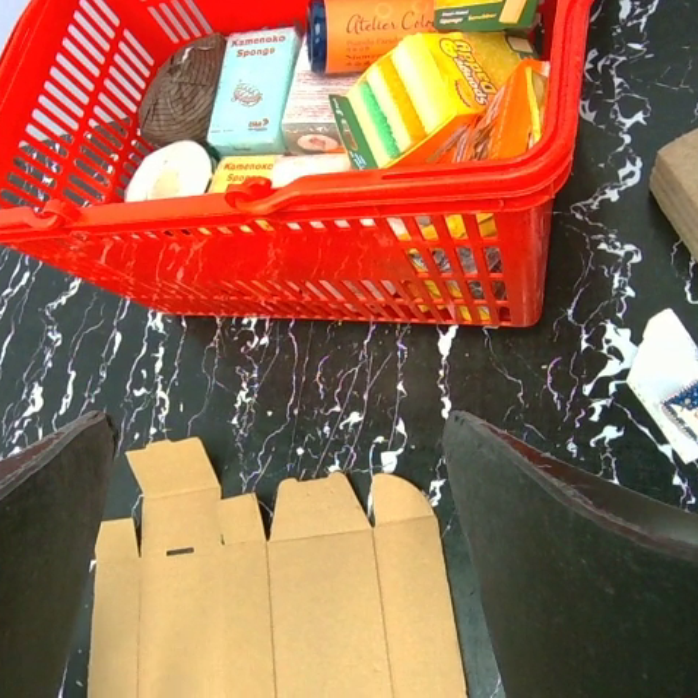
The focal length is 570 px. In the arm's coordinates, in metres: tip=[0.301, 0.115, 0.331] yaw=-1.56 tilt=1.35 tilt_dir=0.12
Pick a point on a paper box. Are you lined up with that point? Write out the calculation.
Paper box: pixel (335, 606)
Where the gripper would land, going straight down: (495, 553)
Offset right in the image ≈ -0.123 m
Offset up in the image ≈ -0.031 m
Image right, in the arm's axes = (cos(yaw), sin(yaw)) = (cos(-1.56), sin(-1.56)) = (0.011, -1.000)
Image up, in the arm's axes = (-sin(yaw), cos(yaw)) = (1.000, 0.011)
Move = offset right × image right + offset up × image up = -0.123 × (0.011, -1.000) + (-0.031) × (1.000, 0.011) = (-0.032, 0.123) m
New position = tip + move = (0.301, 0.115) + (-0.032, 0.123) = (0.269, 0.238) m
Length of the move = √((-0.032)² + 0.123²) = 0.127 m
Lined up (within 0.02 m)? 0.127 ≥ 0.02, so no
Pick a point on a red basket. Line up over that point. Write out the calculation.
Red basket: pixel (371, 244)
Where the gripper would land, going straight down: (495, 553)
Offset right in the image ≈ -0.015 m
Offset up in the image ≈ 0.157 m
Image right, in the arm's axes = (cos(yaw), sin(yaw)) = (cos(-1.56), sin(-1.56)) = (0.011, -1.000)
Image up, in the arm's axes = (-sin(yaw), cos(yaw)) = (1.000, 0.011)
Move = offset right × image right + offset up × image up = -0.015 × (0.011, -1.000) + 0.157 × (1.000, 0.011) = (0.157, 0.017) m
New position = tip + move = (0.301, 0.115) + (0.157, 0.017) = (0.458, 0.132) m
Length of the move = √(0.157² + 0.017²) = 0.158 m
Already lined up (within 0.02 m)? 0.158 ≥ 0.02, so no
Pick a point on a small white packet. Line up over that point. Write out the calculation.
Small white packet: pixel (682, 394)
Where the gripper would land, going straight down: (495, 553)
Offset right in the image ≈ 0.136 m
Offset up in the image ≈ 0.090 m
Image right, in the arm's axes = (cos(yaw), sin(yaw)) = (cos(-1.56), sin(-1.56)) = (0.011, -1.000)
Image up, in the arm's axes = (-sin(yaw), cos(yaw)) = (1.000, 0.011)
Move = offset right × image right + offset up × image up = 0.136 × (0.011, -1.000) + 0.090 × (1.000, 0.011) = (0.091, -0.135) m
New position = tip + move = (0.301, 0.115) + (0.091, -0.135) = (0.392, -0.020) m
Length of the move = √(0.091² + (-0.135)²) = 0.163 m
Already lined up (within 0.02 m)? 0.163 ≥ 0.02, so no
